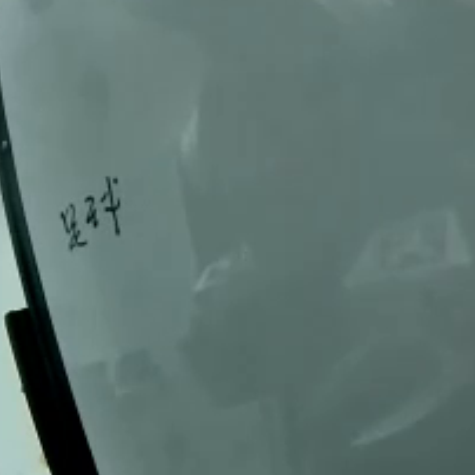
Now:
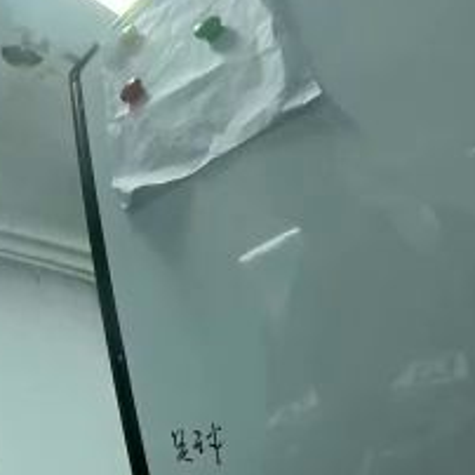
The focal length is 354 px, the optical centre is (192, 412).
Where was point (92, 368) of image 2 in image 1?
hidden
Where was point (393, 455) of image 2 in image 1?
[389, 147]
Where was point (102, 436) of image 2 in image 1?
hidden
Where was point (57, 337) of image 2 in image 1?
hidden
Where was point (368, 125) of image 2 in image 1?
out of view
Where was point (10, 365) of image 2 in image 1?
out of view
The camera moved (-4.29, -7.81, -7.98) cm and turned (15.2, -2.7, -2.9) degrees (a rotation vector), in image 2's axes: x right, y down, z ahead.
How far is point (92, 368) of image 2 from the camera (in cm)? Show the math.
In image 1: hidden, so can't triangulate
Depth by eye ≈ 265.5 cm
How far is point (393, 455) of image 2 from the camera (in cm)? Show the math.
In image 1: (389, 147)
Lens distortion: too large to triangulate
Depth by eye ≈ 18.3 cm
